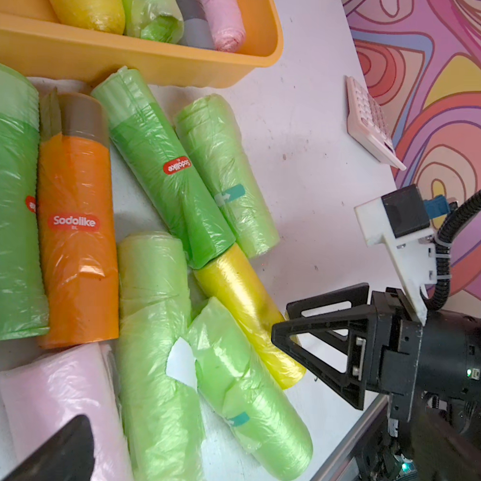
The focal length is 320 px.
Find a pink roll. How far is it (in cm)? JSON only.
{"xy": [60, 387], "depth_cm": 16.7}
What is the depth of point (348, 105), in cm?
55.1
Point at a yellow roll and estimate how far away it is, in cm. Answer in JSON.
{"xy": [227, 279], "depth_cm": 26.3}
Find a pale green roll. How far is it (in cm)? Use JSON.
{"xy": [240, 389], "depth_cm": 24.2}
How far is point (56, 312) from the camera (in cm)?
17.8
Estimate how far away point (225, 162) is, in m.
0.278
